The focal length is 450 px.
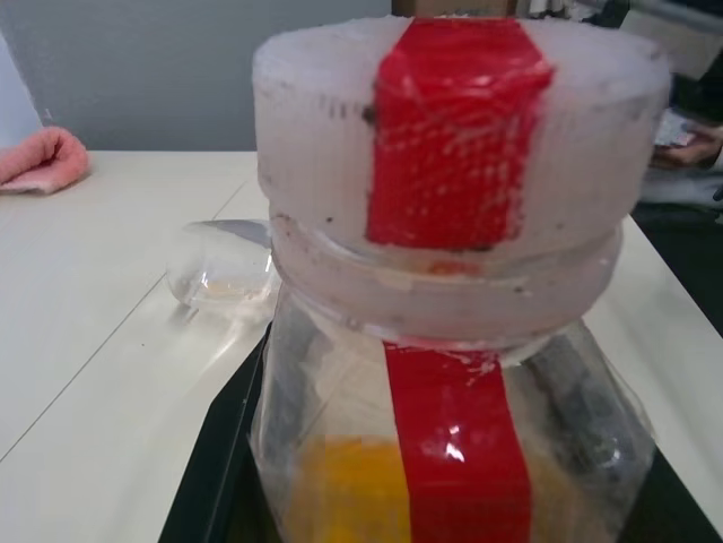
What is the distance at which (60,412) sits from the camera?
0.250m

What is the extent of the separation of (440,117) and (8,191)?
65.5 cm

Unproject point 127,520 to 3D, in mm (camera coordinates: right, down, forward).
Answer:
(-106, 111, 198)

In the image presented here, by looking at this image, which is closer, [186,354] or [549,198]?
[549,198]

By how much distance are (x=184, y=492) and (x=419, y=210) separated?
49 mm

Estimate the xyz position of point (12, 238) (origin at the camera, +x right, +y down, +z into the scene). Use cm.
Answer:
(-35.0, -3.8, 44.0)

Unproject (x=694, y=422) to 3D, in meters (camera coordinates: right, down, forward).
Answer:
(0.175, 0.078, 0.232)

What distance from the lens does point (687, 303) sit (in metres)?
0.318

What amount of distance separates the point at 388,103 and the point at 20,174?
2.098 ft

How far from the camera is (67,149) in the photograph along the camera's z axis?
0.562 m

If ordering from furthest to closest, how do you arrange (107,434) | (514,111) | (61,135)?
(61,135), (107,434), (514,111)

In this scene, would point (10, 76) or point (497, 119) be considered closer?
point (497, 119)

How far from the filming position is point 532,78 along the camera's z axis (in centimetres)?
5.7

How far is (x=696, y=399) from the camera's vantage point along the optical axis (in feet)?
0.799

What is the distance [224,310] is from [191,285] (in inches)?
1.09

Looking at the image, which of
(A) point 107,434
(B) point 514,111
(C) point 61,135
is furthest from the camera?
(C) point 61,135

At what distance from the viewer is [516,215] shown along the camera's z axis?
63 mm

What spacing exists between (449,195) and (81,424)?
0.265 m

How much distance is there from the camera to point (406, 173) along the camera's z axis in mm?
59

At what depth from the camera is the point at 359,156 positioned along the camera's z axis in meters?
0.060

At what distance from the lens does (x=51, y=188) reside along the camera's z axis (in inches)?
20.95

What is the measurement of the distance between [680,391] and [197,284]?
303mm

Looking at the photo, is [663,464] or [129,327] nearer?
[663,464]
